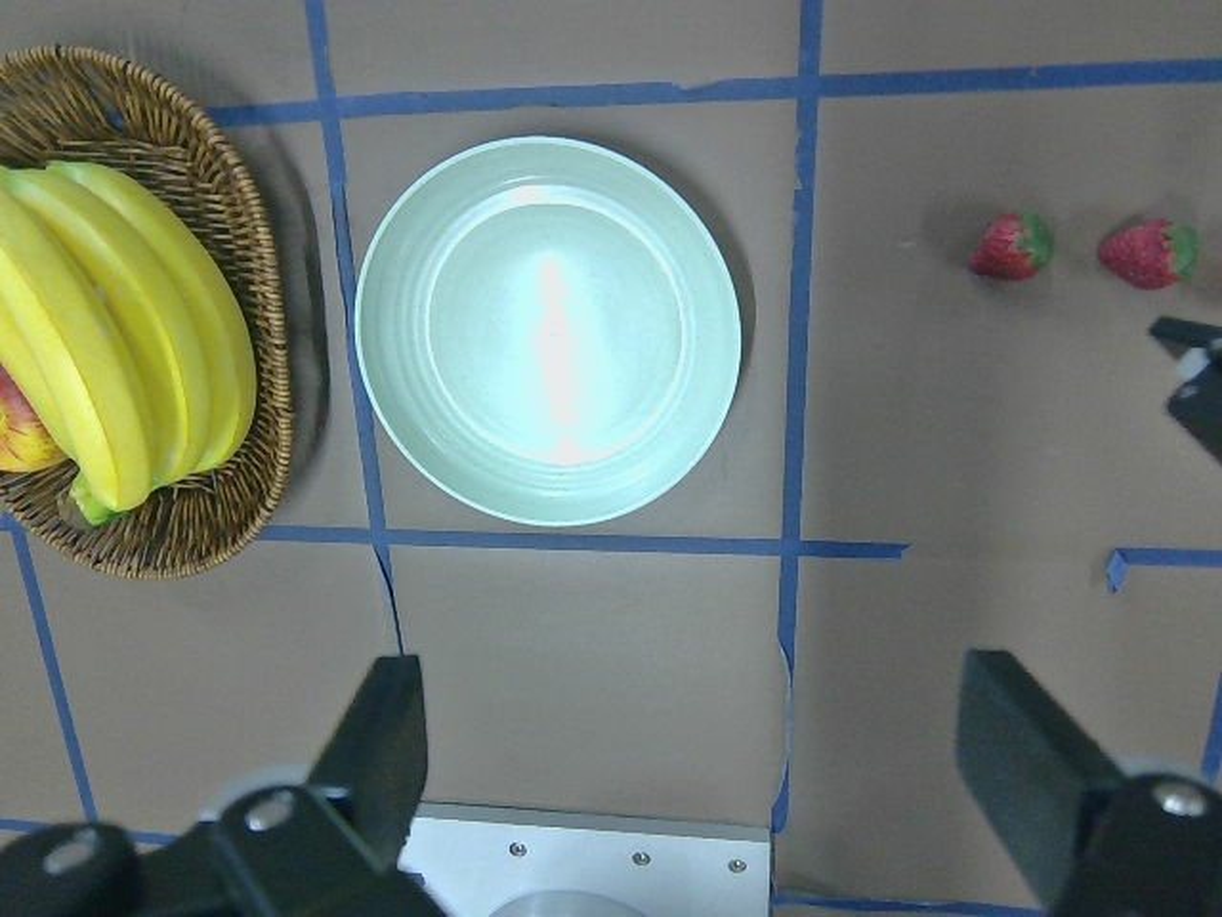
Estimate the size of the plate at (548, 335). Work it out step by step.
Real size ≈ 19.7 cm
Opposite edges: (547, 138), (547, 524)
Size in pixels = 524 - 138 = 386 px
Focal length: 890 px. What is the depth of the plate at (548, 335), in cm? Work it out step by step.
Distance from the camera = focal length × real size / size in pixels = 890 × 19.7 / 386 = 45.4 cm
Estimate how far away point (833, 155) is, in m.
0.426
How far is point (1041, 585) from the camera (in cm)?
48.4
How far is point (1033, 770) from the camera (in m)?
0.117
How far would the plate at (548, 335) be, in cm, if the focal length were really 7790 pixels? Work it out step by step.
Distance from the camera = focal length × real size / size in pixels = 7790 × 19.7 / 386 = 397.6 cm
